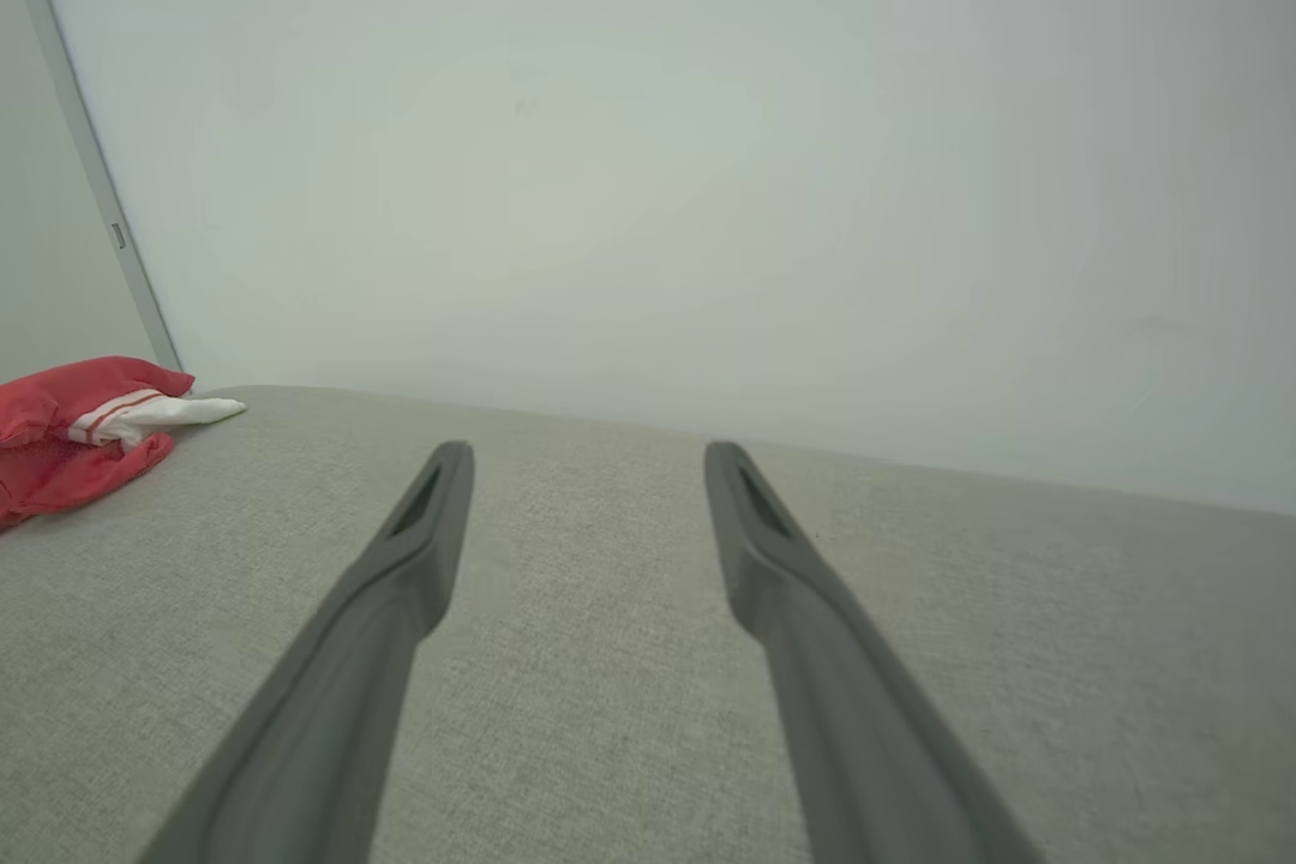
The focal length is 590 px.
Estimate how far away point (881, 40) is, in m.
0.437
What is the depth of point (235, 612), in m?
0.296
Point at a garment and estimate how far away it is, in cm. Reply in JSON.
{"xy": [34, 444], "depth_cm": 37.6}
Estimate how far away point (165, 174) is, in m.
0.806
